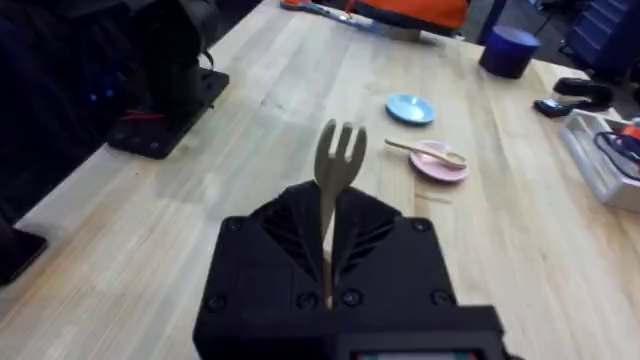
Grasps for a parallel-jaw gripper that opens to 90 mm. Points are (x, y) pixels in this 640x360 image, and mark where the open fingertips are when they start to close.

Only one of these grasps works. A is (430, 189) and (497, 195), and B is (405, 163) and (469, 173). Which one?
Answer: B

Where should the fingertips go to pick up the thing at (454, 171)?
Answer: [[404, 163], [469, 171]]

